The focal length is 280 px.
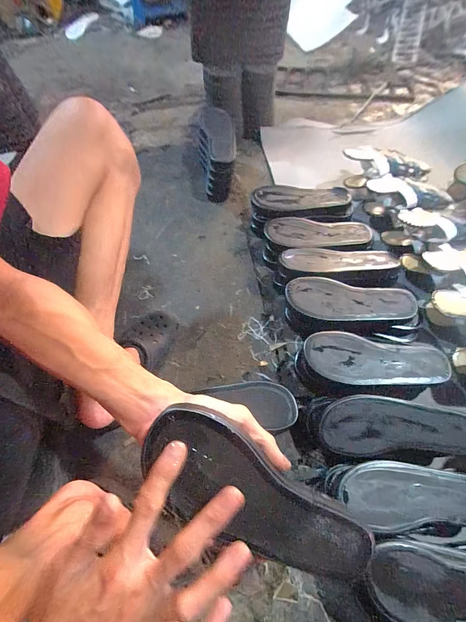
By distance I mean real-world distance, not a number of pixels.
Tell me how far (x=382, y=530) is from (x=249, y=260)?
0.600 meters

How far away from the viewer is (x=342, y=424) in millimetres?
427

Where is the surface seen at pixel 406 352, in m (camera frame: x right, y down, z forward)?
(0.306, 0.076, 0.465)

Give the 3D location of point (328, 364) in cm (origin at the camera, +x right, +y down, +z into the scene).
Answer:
(16.8, 9.8, 46.9)

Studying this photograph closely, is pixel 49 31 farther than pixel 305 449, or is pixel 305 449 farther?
pixel 49 31

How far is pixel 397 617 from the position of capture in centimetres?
28.3

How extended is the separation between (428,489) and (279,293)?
1.476 ft

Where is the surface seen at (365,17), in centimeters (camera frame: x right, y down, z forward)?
(56.0, -117.3, 130.8)

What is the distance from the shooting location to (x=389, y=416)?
0.419 metres

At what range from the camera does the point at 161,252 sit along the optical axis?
764mm

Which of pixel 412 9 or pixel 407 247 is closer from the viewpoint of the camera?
pixel 407 247

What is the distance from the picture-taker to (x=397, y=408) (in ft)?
1.374

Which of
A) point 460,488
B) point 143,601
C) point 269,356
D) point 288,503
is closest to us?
point 143,601

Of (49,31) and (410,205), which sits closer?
(410,205)

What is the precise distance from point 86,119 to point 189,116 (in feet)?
2.451

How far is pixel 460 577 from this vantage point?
0.296 meters

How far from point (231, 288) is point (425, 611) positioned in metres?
0.624

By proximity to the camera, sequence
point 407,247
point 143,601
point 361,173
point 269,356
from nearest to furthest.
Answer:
point 143,601 < point 269,356 < point 407,247 < point 361,173

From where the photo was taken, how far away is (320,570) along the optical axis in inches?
8.70

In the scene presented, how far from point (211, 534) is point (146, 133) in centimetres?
116.9

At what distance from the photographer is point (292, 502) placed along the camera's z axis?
22.9 cm

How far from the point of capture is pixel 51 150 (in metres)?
0.466

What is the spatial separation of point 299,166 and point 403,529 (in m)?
0.915
